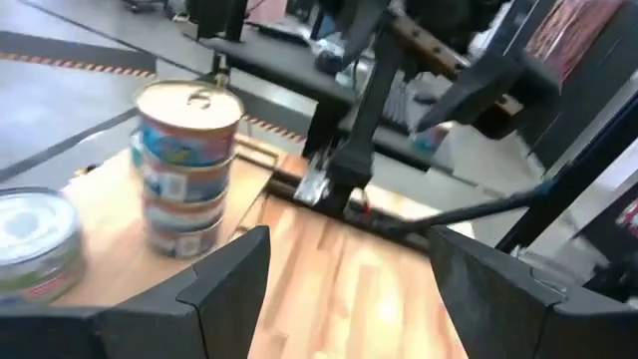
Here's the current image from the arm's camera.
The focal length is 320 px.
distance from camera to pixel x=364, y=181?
Around 64.7cm.
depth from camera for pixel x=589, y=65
Around 373.1cm.
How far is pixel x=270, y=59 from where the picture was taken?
Around 93.5cm.
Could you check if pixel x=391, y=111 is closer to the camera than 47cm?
No.
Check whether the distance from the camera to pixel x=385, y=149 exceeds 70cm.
Yes.
